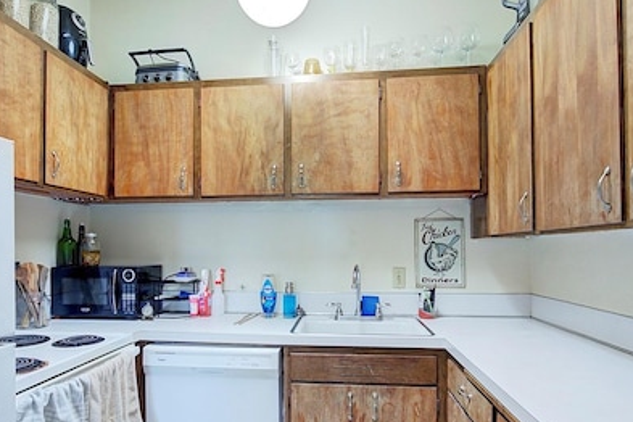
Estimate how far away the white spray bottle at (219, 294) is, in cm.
230.5
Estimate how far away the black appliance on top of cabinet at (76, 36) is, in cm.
183.6
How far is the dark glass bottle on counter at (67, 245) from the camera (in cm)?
223.4
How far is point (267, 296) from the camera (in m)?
2.19
